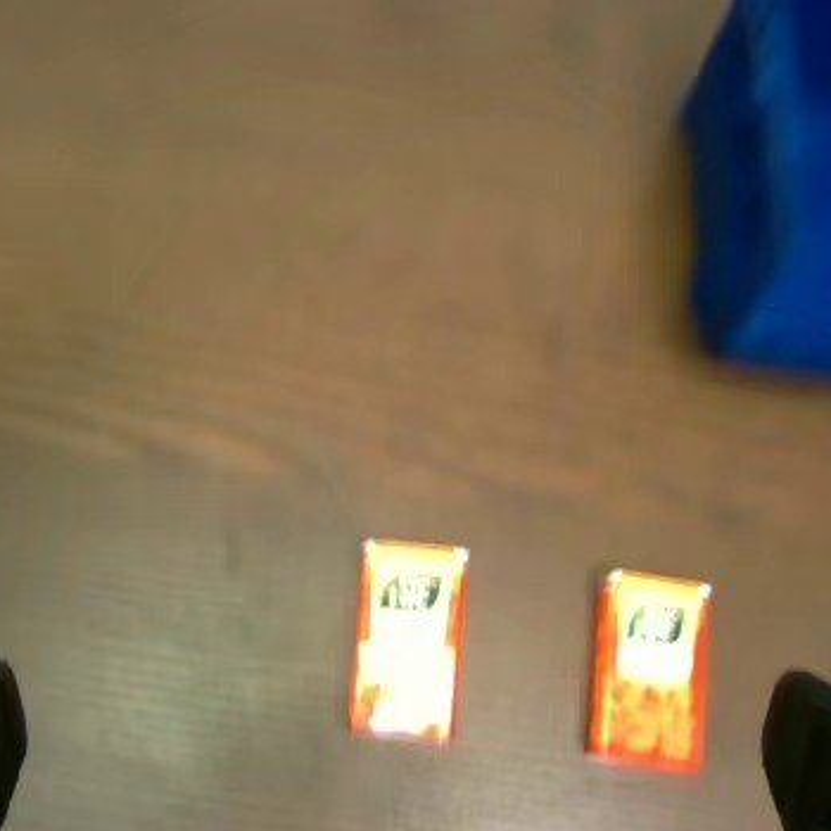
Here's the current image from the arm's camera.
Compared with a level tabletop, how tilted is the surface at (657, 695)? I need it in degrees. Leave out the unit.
4
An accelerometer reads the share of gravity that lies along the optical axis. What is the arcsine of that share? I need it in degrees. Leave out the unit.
68
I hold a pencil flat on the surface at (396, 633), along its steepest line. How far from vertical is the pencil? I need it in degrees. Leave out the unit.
82
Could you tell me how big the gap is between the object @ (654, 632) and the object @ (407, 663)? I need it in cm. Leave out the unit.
4.6
